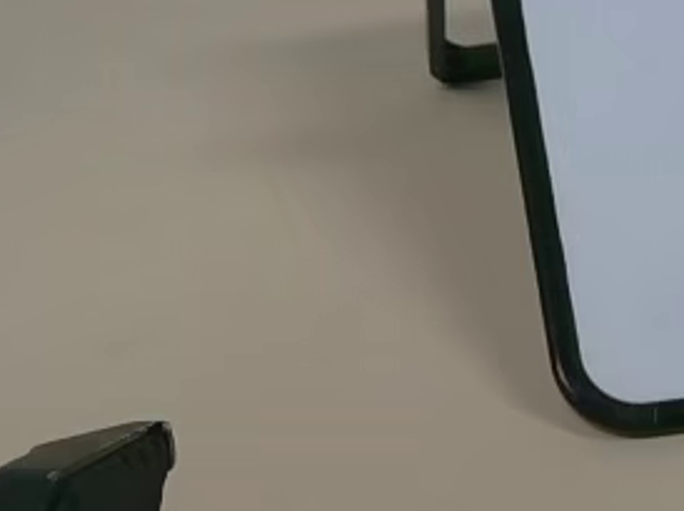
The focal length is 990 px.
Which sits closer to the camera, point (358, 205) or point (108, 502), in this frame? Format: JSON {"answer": "point (108, 502)"}
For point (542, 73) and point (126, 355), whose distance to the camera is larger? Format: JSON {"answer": "point (126, 355)"}
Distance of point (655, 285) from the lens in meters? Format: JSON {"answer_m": 0.163}
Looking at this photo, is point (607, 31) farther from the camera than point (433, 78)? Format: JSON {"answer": false}
